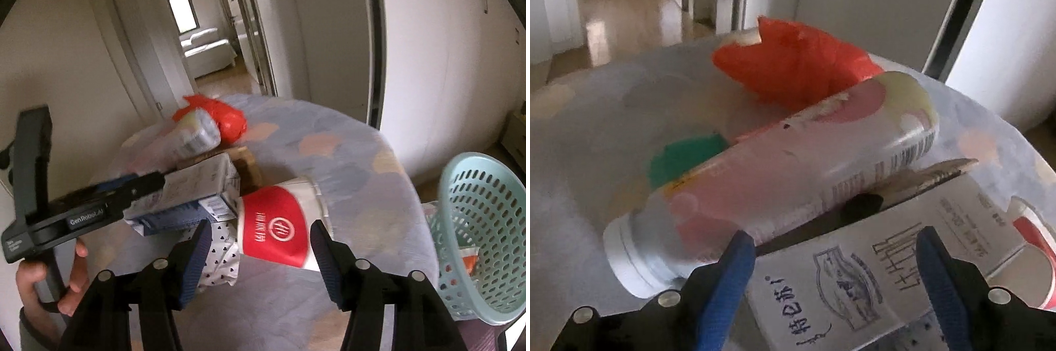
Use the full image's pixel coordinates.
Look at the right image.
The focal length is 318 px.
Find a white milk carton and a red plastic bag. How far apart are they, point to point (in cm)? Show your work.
White milk carton: pixel (869, 279), depth ≈ 11.8 cm
Red plastic bag: pixel (797, 62), depth ≈ 20.0 cm
Difference across the image ≈ 11.6 cm
Depth difference = 20.0 - 11.8 = 8.2 cm
Total distance = √(difference across the image² + depth difference²) = √(11.6² + 8.2²) = 14.2 cm
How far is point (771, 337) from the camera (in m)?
0.101
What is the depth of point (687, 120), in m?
0.184
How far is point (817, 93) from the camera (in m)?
0.209
